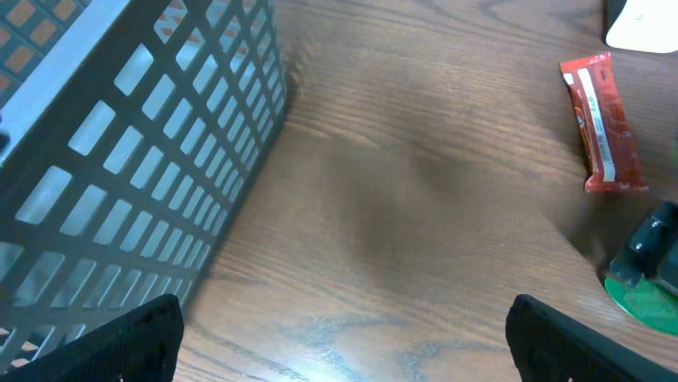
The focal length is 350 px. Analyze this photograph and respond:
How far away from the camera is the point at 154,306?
8.5 centimetres

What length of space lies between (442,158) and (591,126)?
0.165 meters

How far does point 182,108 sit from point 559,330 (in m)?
0.222

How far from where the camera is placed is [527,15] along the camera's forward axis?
0.461 metres

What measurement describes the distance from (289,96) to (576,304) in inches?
15.40

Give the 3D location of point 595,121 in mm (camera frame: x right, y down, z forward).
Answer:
(281, -77, 376)

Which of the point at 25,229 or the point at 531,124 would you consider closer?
the point at 25,229

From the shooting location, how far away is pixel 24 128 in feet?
0.428

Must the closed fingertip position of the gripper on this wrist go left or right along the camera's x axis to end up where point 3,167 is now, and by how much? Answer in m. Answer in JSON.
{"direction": "left", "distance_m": 0.127}

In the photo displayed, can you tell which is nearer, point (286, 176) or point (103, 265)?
point (103, 265)

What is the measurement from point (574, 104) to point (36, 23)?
58.3cm

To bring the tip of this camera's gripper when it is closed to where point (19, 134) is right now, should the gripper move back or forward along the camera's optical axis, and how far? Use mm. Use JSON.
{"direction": "forward", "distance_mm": 34}

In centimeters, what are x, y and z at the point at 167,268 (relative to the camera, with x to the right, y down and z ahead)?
(-13.6, 6.0, 26.7)

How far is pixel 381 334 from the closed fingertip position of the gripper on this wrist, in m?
0.266

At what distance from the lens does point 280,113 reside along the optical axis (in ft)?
1.276

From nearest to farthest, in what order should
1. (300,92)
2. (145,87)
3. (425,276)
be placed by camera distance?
(145,87)
(425,276)
(300,92)

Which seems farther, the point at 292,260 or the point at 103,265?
the point at 292,260

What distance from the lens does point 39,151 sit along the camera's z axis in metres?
0.141

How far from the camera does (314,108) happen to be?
43.3cm

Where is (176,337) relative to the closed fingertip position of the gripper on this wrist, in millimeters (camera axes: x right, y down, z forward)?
(-45, 7, 0)

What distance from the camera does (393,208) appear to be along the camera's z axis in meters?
0.380

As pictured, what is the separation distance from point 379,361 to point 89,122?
29.9cm

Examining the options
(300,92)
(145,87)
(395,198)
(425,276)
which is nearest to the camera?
(145,87)

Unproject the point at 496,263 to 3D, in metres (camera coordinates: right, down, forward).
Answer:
(0.158, 0.074, 0.351)

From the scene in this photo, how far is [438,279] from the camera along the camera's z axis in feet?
1.148

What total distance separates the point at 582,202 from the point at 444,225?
150 millimetres

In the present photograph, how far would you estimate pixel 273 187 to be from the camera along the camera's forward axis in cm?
39.9
